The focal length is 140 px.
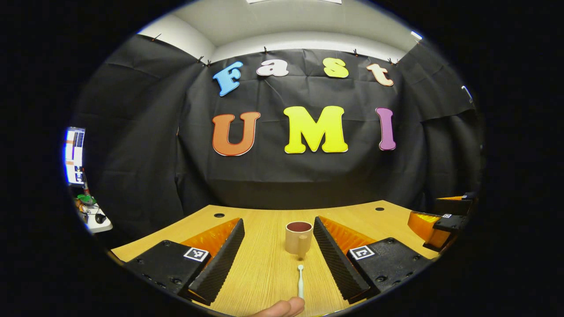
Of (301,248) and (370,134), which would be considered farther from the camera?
(370,134)

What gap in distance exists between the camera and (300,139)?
2.330 feet

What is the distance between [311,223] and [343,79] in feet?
3.285

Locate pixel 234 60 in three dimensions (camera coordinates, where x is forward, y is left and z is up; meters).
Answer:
(0.806, 0.372, 0.940)

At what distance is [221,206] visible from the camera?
2.233 feet

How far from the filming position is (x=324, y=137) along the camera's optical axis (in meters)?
0.699

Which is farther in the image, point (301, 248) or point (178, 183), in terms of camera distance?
point (178, 183)

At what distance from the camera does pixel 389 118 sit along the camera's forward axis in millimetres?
633

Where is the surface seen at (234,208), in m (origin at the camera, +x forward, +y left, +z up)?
(0.674, 0.238, -0.274)

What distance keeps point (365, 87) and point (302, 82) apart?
442 mm

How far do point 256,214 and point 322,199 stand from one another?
345 millimetres

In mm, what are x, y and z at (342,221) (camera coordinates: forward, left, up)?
(481, -251, -271)

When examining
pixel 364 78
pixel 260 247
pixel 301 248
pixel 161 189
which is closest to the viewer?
pixel 301 248

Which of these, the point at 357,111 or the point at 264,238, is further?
the point at 357,111

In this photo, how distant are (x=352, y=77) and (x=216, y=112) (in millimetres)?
974

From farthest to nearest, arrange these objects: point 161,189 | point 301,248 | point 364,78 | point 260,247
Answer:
point 364,78
point 161,189
point 260,247
point 301,248

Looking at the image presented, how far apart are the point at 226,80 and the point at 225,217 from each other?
959mm

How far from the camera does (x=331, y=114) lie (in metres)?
0.699

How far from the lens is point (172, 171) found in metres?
0.651

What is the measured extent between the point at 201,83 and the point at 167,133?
1.565 feet

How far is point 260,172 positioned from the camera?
0.703 m

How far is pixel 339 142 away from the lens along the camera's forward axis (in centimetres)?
67.9

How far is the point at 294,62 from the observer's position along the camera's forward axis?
780mm
